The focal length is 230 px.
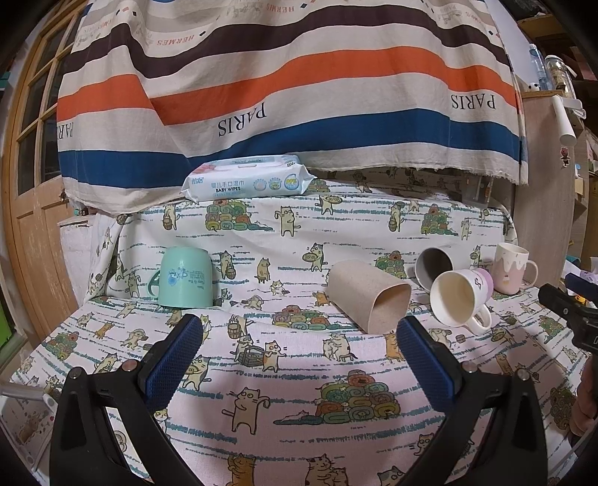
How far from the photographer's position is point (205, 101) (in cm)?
33.5

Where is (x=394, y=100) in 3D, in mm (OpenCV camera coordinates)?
(179, -276, 332)

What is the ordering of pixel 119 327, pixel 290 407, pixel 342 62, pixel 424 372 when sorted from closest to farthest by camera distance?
pixel 424 372 < pixel 290 407 < pixel 119 327 < pixel 342 62

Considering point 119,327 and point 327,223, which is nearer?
point 119,327

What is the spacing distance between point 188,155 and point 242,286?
11.05 inches

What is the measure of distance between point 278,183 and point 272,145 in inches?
4.72

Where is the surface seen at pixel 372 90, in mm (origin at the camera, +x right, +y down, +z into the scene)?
(139, -297, 337)

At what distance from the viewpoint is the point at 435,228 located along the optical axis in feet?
1.34

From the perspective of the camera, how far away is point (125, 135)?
270 mm

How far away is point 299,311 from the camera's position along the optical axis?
32.2 centimetres

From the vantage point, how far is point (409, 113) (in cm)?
32.3

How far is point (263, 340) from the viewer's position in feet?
0.82

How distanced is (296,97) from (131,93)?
30.5cm

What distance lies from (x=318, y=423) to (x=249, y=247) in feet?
0.96

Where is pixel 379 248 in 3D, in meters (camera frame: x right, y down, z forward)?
(0.150, -0.003, 0.406)

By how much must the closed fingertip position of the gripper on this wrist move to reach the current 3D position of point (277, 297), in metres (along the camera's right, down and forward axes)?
(-0.032, 0.040, 0.224)

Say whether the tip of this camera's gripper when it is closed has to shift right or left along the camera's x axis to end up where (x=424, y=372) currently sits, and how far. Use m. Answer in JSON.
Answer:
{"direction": "right", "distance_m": 0.052}

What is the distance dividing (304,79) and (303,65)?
3.0cm

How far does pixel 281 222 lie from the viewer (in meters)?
0.38

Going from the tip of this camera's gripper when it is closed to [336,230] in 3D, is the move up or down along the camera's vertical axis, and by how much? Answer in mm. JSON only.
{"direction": "up", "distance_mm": 68}

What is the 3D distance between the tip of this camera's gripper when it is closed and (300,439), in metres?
0.11

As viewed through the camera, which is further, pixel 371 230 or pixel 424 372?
pixel 371 230

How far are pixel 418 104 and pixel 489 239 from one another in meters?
0.37

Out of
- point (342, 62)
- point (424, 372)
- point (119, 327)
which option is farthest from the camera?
point (342, 62)

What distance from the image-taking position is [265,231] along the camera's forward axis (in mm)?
376

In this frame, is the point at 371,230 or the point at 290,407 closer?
the point at 290,407

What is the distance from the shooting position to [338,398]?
0.18 metres
